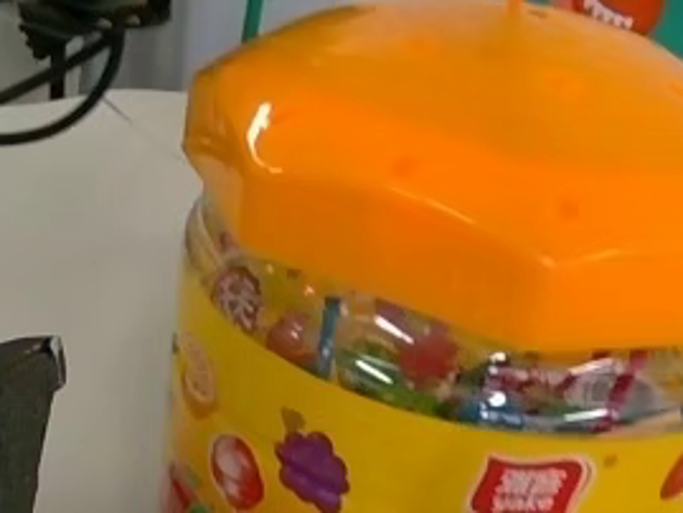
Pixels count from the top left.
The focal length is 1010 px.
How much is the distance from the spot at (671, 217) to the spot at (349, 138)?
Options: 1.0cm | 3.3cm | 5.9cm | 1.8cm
5.9cm
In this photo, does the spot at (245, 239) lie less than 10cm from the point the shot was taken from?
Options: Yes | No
No
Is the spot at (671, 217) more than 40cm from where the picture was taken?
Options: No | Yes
No
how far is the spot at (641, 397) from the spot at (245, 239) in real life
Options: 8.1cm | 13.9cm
8.1cm
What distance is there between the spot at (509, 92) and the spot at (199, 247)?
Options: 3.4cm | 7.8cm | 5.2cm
7.8cm
